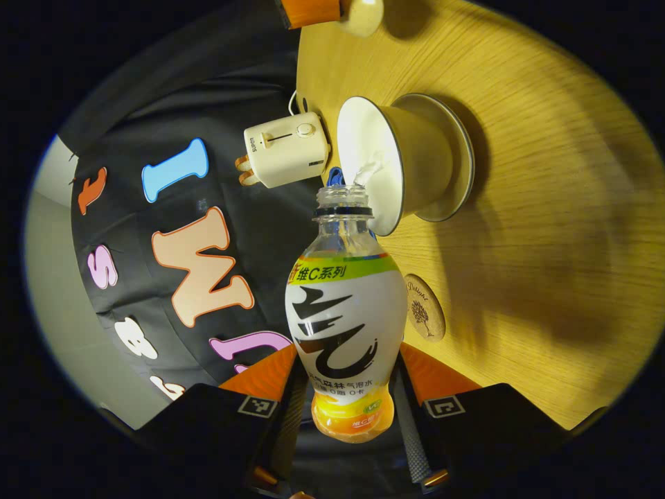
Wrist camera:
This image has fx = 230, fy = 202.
The actual distance between point <389, 286> and point <361, 314> is close to 18 mm.
The estimated distance from point <432, 253> to point <339, 189> is 128 mm.
The straight-line distance between point <191, 249> and point <348, 247> is 652 mm.
The depth of point <432, 253> is 184 mm.
For point <191, 249> versus point <389, 286>, closer to the camera is point <389, 286>.
In this image, the depth of point <348, 247> is roughly 91 mm.
From the lens, point <339, 189> is about 96 mm away.
Relative to the camera, point <361, 314> sits at a depth of 80 mm.
